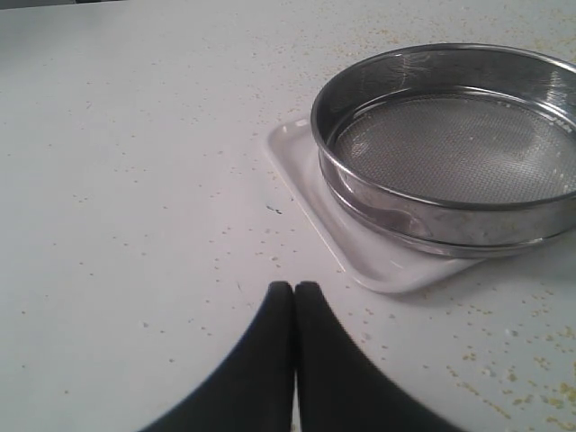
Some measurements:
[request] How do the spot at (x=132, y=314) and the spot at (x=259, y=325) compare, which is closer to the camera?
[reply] the spot at (x=259, y=325)
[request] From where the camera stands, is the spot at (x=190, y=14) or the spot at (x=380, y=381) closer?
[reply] the spot at (x=380, y=381)
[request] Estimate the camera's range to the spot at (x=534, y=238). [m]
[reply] 0.263 m
